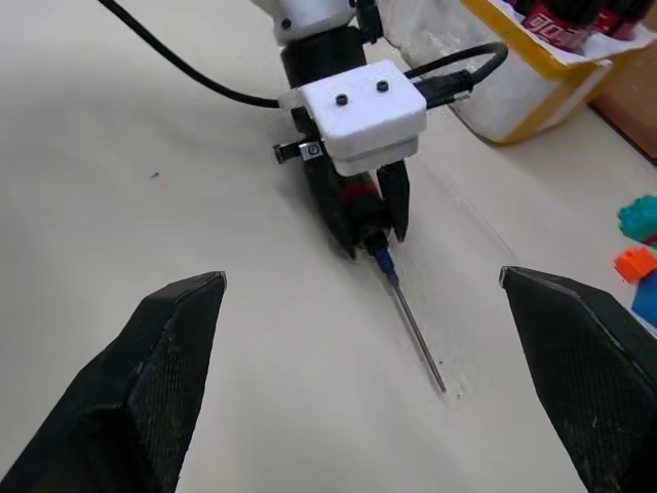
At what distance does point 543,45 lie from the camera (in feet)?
1.06

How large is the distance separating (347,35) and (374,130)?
0.08 m

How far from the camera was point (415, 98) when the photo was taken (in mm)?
184

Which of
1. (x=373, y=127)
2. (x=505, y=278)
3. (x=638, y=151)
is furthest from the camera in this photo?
(x=638, y=151)

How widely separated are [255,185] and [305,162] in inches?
2.44

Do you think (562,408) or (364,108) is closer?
(562,408)

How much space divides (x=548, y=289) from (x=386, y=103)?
0.12m

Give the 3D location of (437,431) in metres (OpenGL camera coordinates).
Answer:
(0.068, -0.108, -0.237)

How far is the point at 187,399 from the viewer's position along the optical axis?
0.08 m

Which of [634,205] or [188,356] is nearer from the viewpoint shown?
[188,356]

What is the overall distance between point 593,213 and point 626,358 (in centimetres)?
41.7

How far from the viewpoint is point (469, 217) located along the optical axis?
34.8 cm

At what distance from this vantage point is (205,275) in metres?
0.10

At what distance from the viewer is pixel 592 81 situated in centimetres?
37.9

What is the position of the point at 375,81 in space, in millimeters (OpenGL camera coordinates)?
(25, 78, -187)

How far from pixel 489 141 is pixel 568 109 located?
0.274ft

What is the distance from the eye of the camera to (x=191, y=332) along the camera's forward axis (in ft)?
0.26

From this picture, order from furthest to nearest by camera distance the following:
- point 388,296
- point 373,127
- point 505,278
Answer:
point 388,296 → point 373,127 → point 505,278

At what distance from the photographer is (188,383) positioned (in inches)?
3.03

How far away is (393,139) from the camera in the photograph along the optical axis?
0.19 metres

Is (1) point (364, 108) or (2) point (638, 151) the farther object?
(2) point (638, 151)

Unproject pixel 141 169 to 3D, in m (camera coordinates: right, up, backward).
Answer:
(-0.124, 0.054, -0.276)
